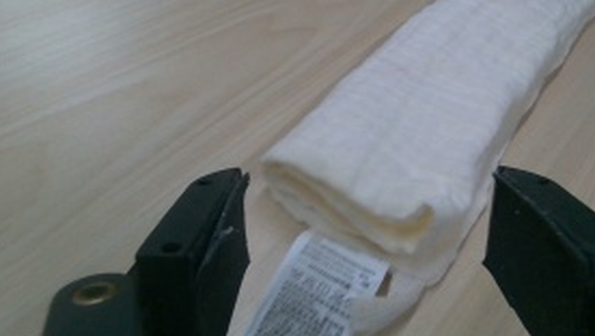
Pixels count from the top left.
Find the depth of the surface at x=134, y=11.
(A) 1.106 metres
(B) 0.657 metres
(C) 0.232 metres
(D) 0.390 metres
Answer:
C
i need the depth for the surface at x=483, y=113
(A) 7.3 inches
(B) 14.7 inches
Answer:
A
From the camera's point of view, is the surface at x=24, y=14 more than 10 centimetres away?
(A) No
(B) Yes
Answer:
B
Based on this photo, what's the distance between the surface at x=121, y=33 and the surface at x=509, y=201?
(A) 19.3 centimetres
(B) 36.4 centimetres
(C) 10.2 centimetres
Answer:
A
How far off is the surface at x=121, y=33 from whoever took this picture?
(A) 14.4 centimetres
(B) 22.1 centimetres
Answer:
B
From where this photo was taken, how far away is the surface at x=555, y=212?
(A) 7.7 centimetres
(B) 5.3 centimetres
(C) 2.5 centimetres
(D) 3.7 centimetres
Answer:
A
